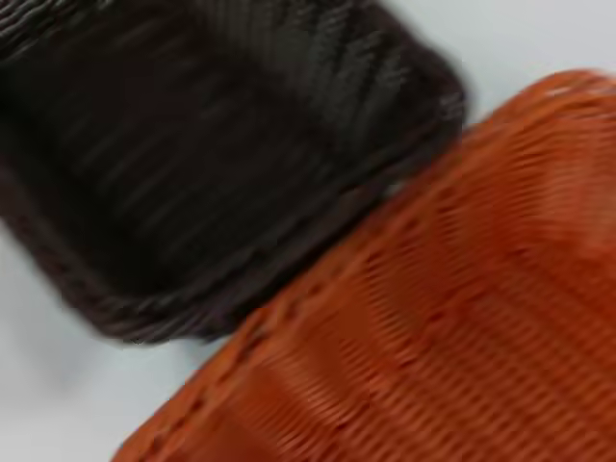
Tell me how far into the scene the spot at (118,399) sits, measured from the camera. Measure in inches. Answer: 13.4
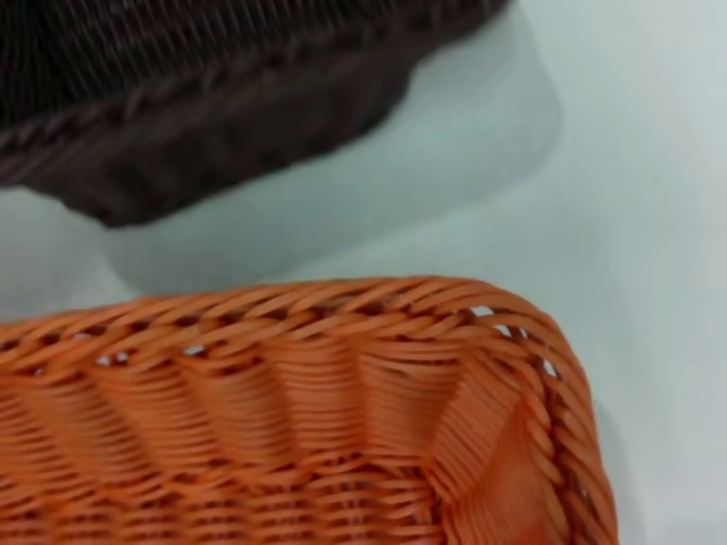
Tell me how far into the scene the spot at (533,208) sits, measured from the camera. Measure in inches. Answer: 11.1
